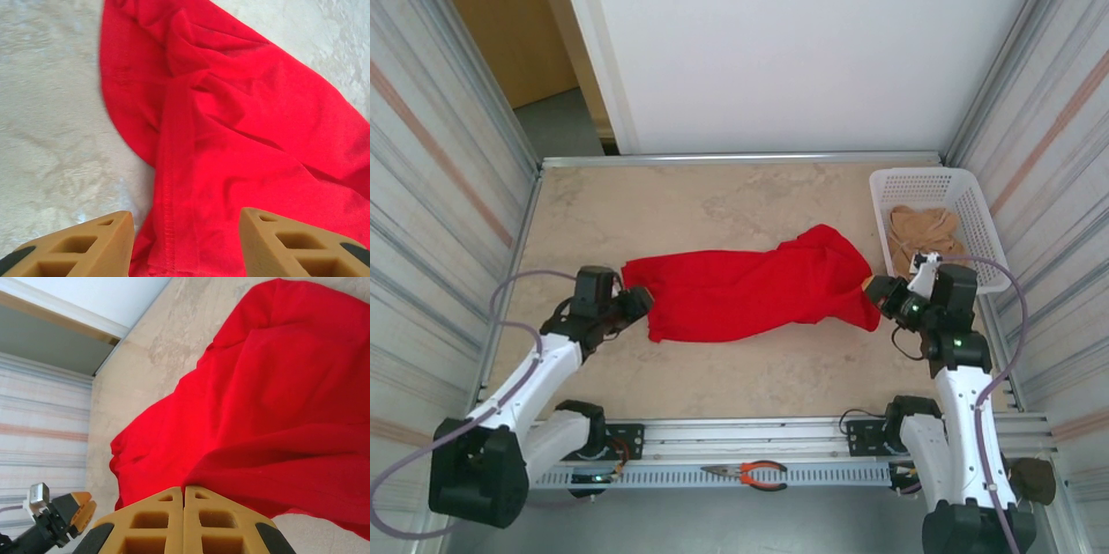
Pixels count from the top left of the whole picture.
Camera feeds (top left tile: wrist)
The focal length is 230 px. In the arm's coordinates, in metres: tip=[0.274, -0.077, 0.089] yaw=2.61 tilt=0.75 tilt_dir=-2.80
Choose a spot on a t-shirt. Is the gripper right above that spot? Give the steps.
T-shirt: at (243, 132)
Where the gripper would land: (130, 194)
Gap right in the picture: about 0.080 m
Gap up in the picture: about 0.046 m
Picture right, in the arm's axes = (cos(yaw), sin(yaw)) = (cos(2.61), sin(2.61)) = (-0.862, 0.507)
Picture up, in the arm's axes = (-sin(yaw), cos(yaw)) = (-0.507, -0.862)
Move = gap right * picture right + gap up * picture up = 0.080 * (-0.862, 0.507) + 0.046 * (-0.507, -0.862) = (-0.092, 0.001) m
Target = tip + move = (0.274, -0.077) + (-0.092, 0.001) = (0.182, -0.076) m
Distance to move = sqrt((-0.092)^2 + 0.001^2) = 0.092 m
Lined up (within 0.02 m)? 0.092 >= 0.02, so no
